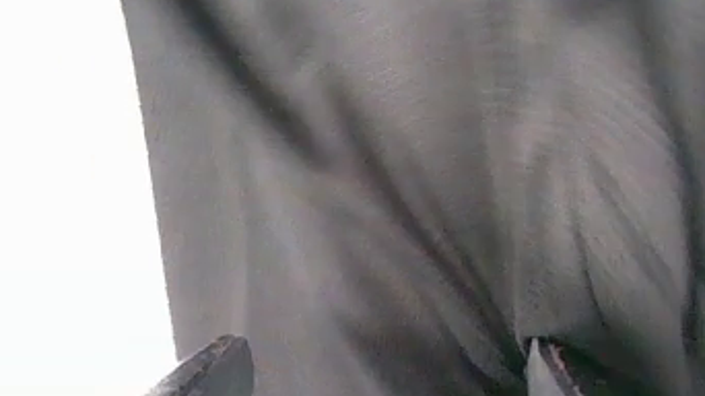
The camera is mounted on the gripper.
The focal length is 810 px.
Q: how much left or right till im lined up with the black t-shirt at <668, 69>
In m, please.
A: 0.040 to the right
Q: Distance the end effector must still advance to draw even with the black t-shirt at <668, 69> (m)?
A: 0.011
